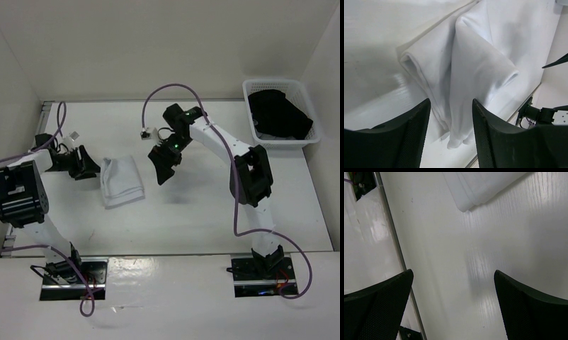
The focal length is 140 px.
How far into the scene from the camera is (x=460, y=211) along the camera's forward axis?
0.244 m

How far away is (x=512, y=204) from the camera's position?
0.647 ft

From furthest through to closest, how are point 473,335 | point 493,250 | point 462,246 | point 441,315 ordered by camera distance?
point 441,315 → point 473,335 → point 462,246 → point 493,250

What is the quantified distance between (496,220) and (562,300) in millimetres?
163

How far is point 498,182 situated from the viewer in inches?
7.25

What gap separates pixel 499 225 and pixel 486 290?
120 mm

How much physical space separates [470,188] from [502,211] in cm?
5.8

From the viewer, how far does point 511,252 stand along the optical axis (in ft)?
0.707

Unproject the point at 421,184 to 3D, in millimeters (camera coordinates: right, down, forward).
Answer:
(-69, -141, 273)

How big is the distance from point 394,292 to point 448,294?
0.217 metres

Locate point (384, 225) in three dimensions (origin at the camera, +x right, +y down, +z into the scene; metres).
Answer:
(-0.185, -0.080, 0.359)

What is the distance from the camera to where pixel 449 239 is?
0.272m

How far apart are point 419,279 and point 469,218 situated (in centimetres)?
20.6

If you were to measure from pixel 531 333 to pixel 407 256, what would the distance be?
32.7 centimetres

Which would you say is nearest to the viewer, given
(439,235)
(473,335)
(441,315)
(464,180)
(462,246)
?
(464,180)

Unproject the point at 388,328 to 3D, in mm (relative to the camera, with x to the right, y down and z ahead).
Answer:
(-48, 51, 98)

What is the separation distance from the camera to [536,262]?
201mm

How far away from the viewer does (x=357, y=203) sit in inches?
15.74

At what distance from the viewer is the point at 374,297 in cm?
8.2

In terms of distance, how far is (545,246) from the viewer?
0.190m

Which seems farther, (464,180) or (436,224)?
(436,224)

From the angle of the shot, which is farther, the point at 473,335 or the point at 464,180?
the point at 473,335

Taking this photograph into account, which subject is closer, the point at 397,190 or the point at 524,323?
the point at 524,323
